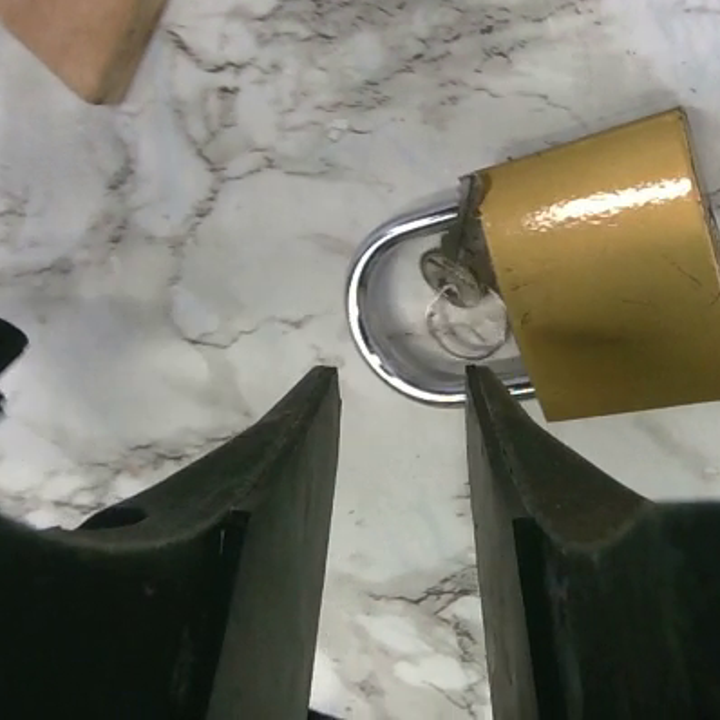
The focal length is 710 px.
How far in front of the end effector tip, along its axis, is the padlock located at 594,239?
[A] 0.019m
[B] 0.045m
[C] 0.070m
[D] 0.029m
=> [D]
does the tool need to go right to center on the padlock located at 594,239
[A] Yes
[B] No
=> [A]
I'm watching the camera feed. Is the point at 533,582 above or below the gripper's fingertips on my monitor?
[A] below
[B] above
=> [A]
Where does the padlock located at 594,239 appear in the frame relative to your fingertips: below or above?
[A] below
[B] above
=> [B]
